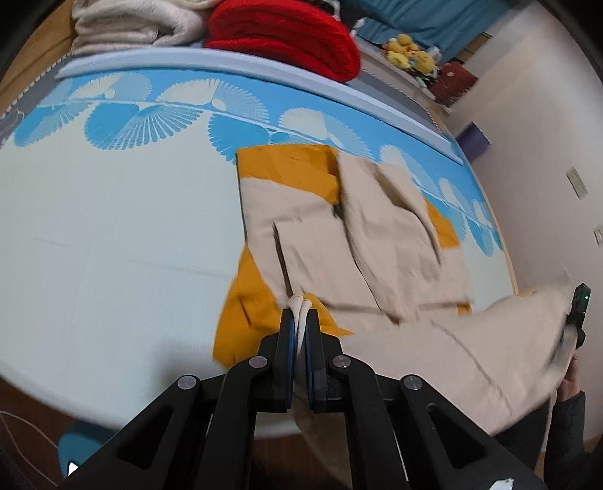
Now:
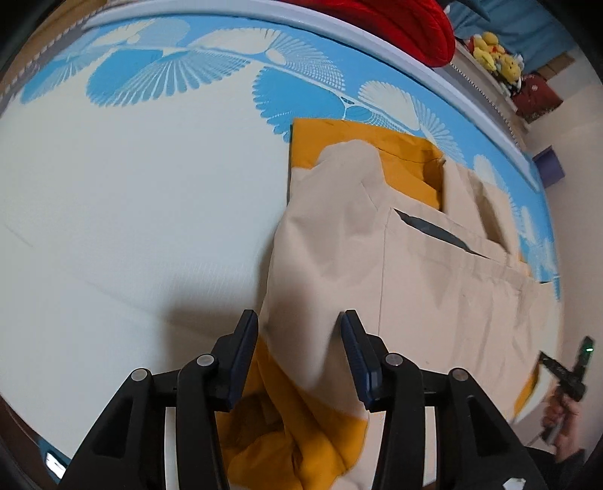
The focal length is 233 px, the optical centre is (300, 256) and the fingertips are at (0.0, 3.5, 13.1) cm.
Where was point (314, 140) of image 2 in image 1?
[250, 161]
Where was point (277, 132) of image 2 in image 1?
[228, 159]
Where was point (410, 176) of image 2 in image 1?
[317, 172]
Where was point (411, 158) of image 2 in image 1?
[318, 160]
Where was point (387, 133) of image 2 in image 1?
[298, 148]
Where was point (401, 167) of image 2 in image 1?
[310, 167]
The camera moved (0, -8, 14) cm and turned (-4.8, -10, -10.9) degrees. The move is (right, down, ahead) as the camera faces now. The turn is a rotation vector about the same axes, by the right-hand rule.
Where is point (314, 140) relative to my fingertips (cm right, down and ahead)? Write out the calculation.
Same point in image 1: (250, 161)
Lens distortion: small
Corrected for the turn = (250, 161) rotated by (4.8, 10, 10.9) degrees = (311, 135)
Disparity in y = 135 - 140 = -5 px, too small to triangulate
Estimated depth ≈ 22.6 cm
Right of the camera ≈ 1.5 cm
Down from the camera ≈ -12.4 cm
From the fingertips = (right, down, depth) - fingertips = (1.5, -12.4, 22.6) - (0.0, 3.5, 13.1) = (1.5, -15.9, 9.5) cm
Between the fingers? no
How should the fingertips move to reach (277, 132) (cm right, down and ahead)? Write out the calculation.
Same point in image 1: (228, 159)
Lens distortion: too large to triangulate
Estimated depth ≈ 23.1 cm
Right of the camera ≈ -2.5 cm
Down from the camera ≈ -13.8 cm
From the fingertips = (right, down, depth) - fingertips = (-2.5, -13.8, 23.1) - (0.0, 3.5, 13.1) = (-2.5, -17.3, 10.0) cm
Between the fingers? no
